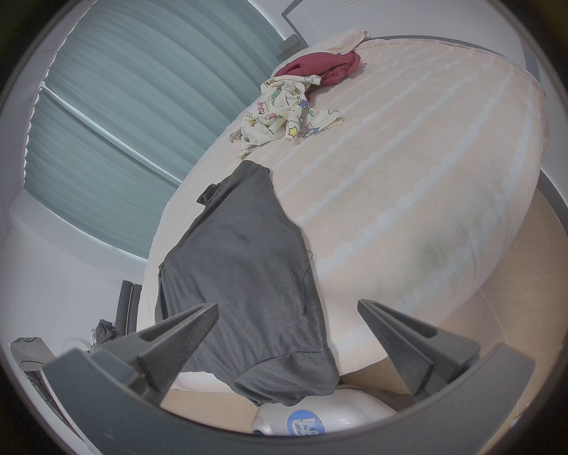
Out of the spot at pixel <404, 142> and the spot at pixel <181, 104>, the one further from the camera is the spot at pixel <181, 104>.
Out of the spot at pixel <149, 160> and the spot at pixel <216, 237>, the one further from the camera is the spot at pixel <149, 160>.
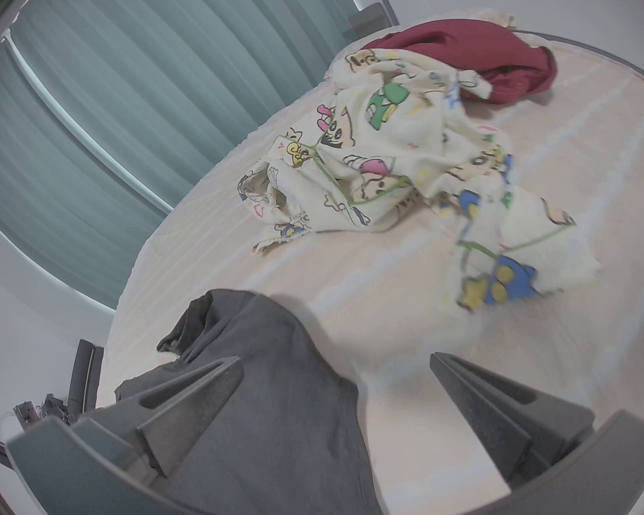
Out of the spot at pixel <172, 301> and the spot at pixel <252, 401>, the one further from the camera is the spot at pixel <172, 301>.
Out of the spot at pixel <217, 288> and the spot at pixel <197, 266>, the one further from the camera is the spot at pixel <197, 266>.
